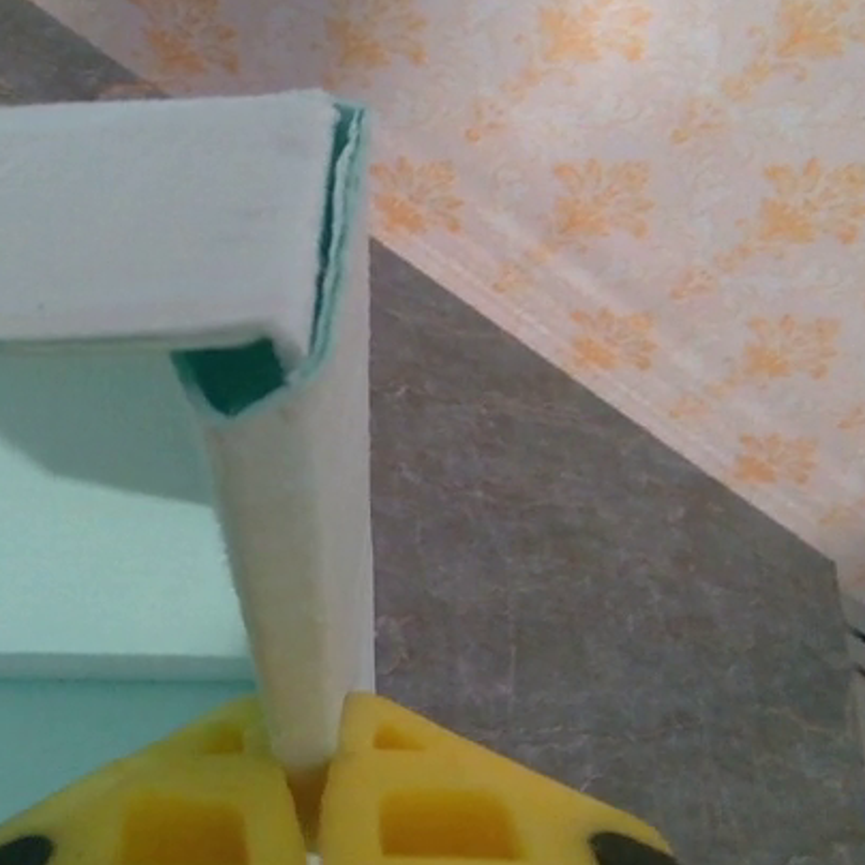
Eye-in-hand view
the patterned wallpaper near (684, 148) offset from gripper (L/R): Right 17.2 cm.
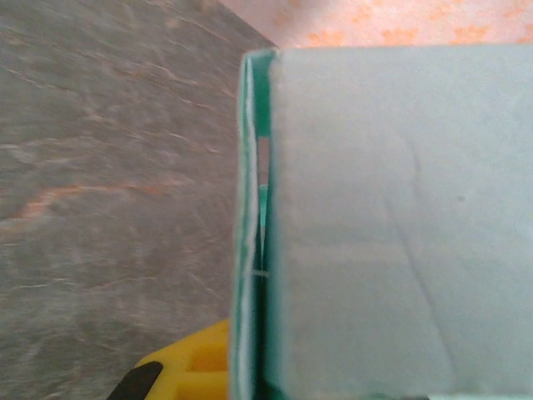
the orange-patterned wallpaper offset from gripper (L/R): Right 2.8 cm.
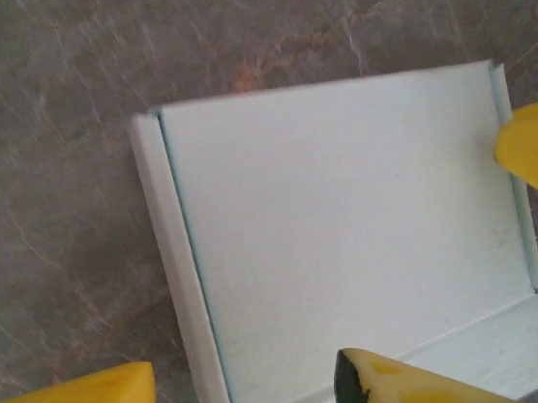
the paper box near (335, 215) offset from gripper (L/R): Right 3.1 cm.
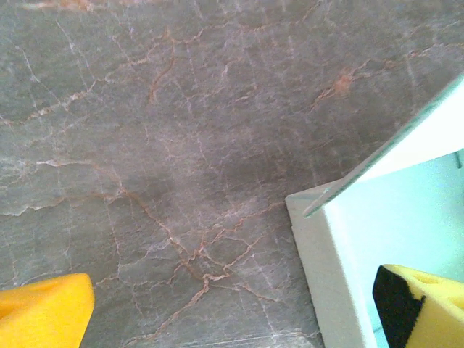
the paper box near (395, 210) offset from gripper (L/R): Right 11.2 cm.
